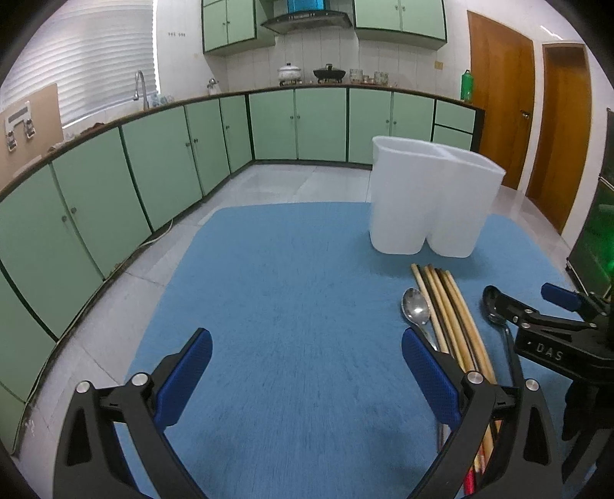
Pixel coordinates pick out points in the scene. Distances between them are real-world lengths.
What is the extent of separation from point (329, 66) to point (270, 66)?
0.789 m

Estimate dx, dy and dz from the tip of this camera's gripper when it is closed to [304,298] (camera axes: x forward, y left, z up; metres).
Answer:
(0.091, 0.002, 0.000)

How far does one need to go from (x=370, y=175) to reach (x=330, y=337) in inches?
74.82

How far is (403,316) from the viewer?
0.199 m

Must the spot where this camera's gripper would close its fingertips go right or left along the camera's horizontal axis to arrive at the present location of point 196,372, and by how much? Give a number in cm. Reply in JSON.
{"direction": "left", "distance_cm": 4.8}

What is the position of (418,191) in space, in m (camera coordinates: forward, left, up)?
(0.205, -0.109, 0.068)

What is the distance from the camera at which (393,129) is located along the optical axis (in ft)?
5.392

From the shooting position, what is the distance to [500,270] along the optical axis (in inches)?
9.18

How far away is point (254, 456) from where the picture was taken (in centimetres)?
11.4

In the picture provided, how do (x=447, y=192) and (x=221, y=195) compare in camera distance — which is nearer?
(x=447, y=192)

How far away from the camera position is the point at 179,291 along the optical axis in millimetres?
233

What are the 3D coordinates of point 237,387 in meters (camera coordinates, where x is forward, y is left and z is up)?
(0.155, 0.052, -0.095)

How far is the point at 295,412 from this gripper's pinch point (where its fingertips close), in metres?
0.072

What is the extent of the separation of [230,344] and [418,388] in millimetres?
156

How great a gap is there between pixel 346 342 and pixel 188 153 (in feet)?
5.161

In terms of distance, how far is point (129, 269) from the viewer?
1.041m

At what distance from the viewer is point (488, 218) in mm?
334

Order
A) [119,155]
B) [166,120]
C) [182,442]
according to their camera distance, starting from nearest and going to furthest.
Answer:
[182,442], [119,155], [166,120]

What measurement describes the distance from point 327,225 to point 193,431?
0.282 m

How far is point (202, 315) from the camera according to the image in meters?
0.208

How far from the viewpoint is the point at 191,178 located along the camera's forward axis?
1.387 m

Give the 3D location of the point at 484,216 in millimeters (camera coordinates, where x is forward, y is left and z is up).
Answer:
(212, -205, 52)

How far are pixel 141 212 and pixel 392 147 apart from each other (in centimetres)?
134.4

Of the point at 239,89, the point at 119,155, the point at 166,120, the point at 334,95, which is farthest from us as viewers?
the point at 239,89

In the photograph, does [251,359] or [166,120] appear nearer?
[251,359]

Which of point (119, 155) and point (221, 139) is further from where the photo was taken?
point (221, 139)

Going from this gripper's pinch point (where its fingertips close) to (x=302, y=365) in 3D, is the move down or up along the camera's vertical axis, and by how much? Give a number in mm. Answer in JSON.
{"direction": "down", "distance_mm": 46}
